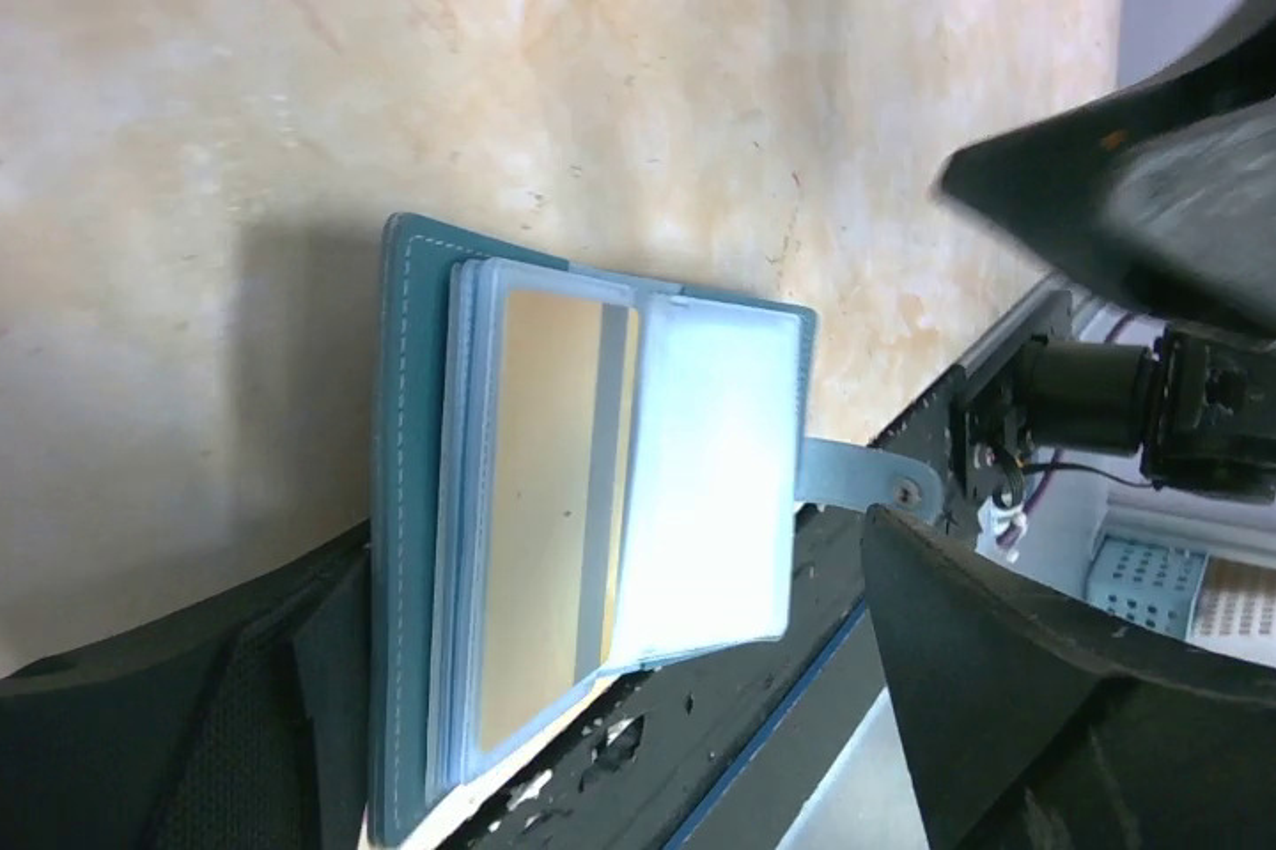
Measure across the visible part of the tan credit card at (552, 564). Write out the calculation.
True size: about 8.4 cm
Edges: (542, 711), (572, 298)
Size in the image = sqrt((572 - 542)^2 + (711 - 298)^2) = 414 px
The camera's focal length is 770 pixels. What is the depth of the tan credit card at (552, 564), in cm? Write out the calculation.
Distance from the camera = focal length * true size / size in the image = 770 * 8.4 / 414 = 15.6 cm
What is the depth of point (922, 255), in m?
0.335
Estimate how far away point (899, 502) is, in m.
0.236
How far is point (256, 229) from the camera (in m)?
0.125
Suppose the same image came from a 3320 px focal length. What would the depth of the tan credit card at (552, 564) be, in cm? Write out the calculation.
Distance from the camera = focal length * true size / size in the image = 3320 * 8.4 / 414 = 67.4 cm
